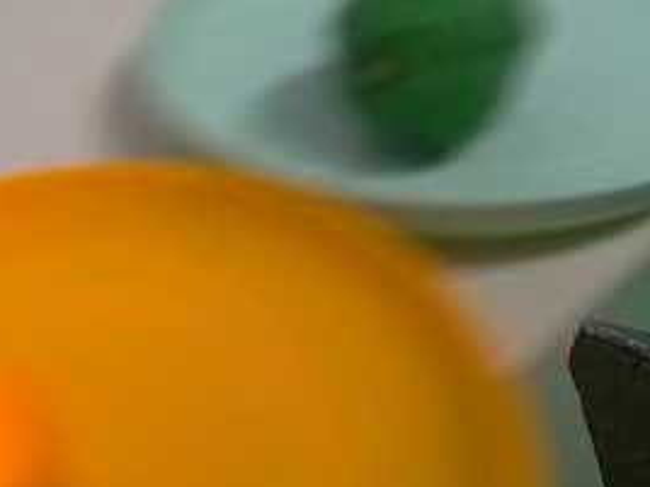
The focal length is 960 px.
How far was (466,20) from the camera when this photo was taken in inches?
10.18

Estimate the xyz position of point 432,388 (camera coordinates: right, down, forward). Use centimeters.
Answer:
(2.1, 3.0, 20.2)

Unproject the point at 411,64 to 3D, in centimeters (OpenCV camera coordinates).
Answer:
(2.1, -4.6, 25.8)

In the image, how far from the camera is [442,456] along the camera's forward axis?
0.19 meters

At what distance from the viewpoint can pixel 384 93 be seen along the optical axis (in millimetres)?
262

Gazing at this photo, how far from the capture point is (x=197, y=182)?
0.831 ft

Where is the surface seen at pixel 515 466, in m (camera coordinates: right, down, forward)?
(0.033, 0.040, 0.179)

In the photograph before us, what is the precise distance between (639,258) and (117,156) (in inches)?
5.85

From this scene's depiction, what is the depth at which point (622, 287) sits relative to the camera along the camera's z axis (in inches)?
9.20

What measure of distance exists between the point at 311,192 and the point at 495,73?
0.206ft

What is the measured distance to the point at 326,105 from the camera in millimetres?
295

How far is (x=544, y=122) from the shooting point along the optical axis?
284mm

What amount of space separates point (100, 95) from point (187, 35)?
36mm

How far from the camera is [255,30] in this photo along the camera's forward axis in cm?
33.2

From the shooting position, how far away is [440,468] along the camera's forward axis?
18.8cm

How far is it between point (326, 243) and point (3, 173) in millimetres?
118
